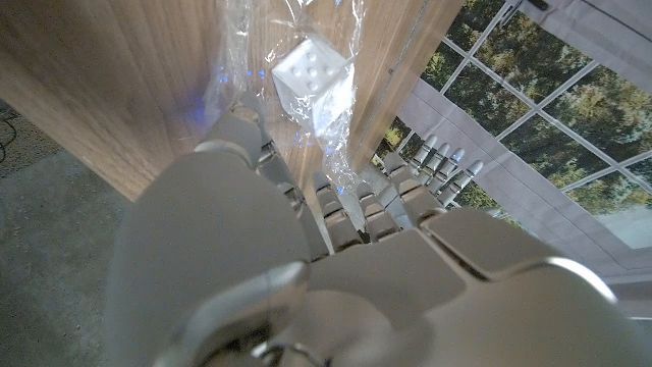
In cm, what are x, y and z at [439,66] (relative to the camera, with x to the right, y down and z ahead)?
(33.9, -32.1, 64.7)

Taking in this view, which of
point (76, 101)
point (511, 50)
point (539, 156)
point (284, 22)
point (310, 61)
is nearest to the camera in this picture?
point (76, 101)

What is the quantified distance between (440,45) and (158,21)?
0.702 meters

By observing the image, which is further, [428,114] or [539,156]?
[428,114]

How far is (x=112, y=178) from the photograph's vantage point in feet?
0.507

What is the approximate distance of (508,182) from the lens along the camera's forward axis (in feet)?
2.238

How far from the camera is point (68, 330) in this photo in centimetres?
69.1

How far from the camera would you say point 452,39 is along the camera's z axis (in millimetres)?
589

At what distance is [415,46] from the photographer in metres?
0.467

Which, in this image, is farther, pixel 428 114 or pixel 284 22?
pixel 428 114

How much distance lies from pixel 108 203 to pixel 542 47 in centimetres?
135.5

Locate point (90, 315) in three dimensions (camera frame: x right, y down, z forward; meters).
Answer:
(-0.729, 0.367, 0.716)

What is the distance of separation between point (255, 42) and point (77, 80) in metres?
0.105

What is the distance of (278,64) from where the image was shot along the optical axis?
19.9 cm

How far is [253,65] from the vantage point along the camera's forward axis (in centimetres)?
18.3

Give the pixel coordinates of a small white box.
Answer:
[314,84]

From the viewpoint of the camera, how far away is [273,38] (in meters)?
0.180

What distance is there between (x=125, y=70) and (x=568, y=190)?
88.1cm
